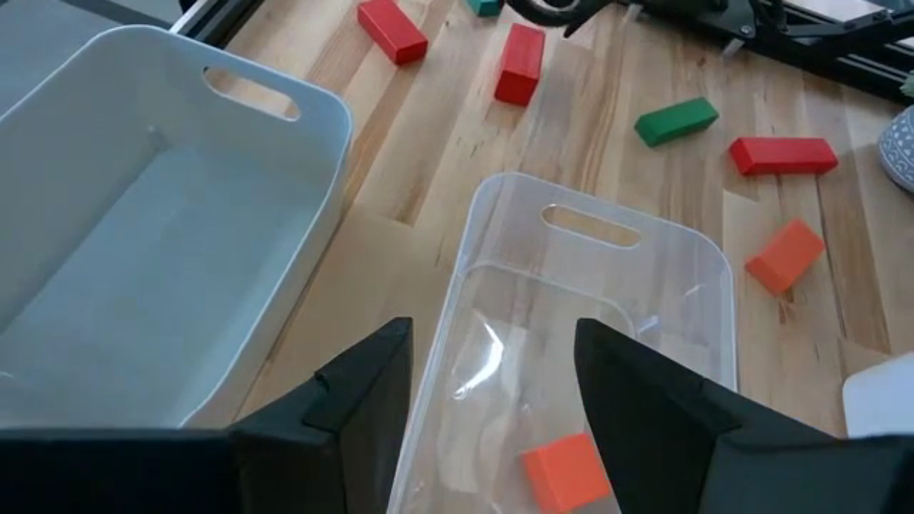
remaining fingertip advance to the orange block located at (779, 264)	21.5 cm.
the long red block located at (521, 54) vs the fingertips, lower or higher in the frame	Higher.
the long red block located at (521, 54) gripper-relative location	3.7 cm right / 8.4 cm up / 30.0 cm forward.
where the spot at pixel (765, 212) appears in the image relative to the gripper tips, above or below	Above.
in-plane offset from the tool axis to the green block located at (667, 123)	16.0 cm right / 3.3 cm up.
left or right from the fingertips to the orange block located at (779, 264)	Right.
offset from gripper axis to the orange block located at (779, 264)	21.9 cm right / 6.0 cm down.
